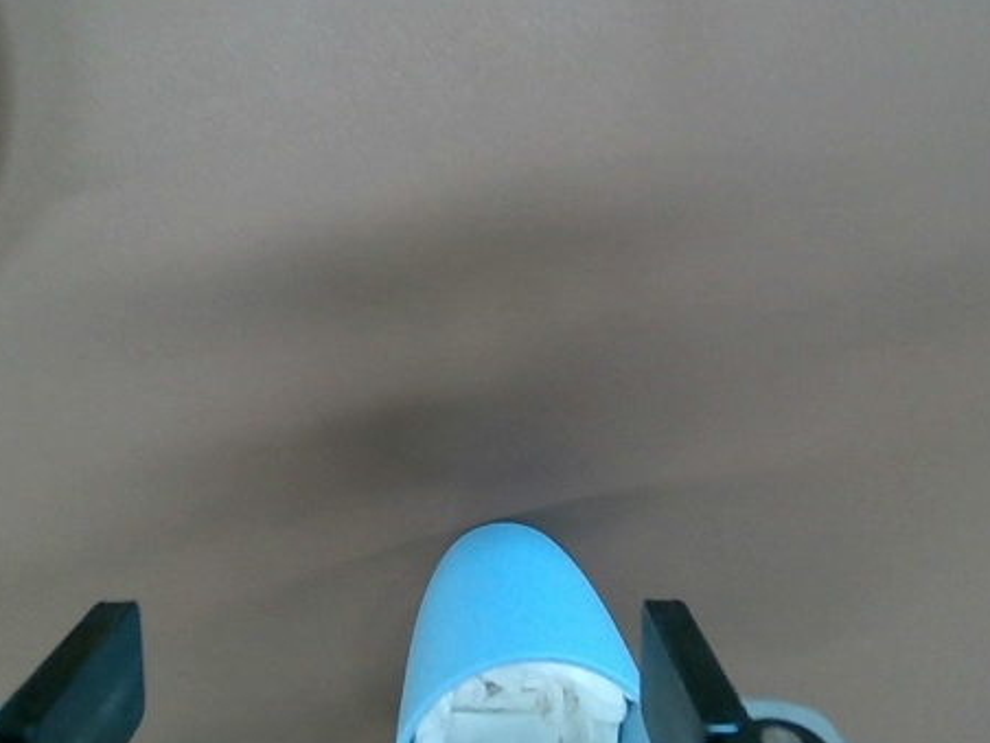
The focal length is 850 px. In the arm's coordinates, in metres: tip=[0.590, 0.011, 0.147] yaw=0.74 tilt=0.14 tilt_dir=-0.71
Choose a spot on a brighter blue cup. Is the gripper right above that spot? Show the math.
Brighter blue cup: pixel (517, 687)
Where the gripper would land: (412, 372)
Error right in the picture ≈ 0.033 m
Error up in the picture ≈ -0.081 m
Picture right, in the arm's axes = (cos(yaw), sin(yaw)) = (cos(0.74), sin(0.74)) = (0.738, 0.674)
Picture up, in the arm's axes = (-sin(yaw), cos(yaw)) = (-0.674, 0.738)
Move = error right × picture right + error up × picture up = 0.033 × (0.738, 0.674) + (-0.081) × (-0.674, 0.738) = (0.079, -0.038) m
New position = tip + move = (0.590, 0.011) + (0.079, -0.038) = (0.669, -0.027) m
Distance to move = √(0.079² + (-0.038)²) = 0.088 m
Lined up (within 0.02 m)? 0.088 ≥ 0.02, so no
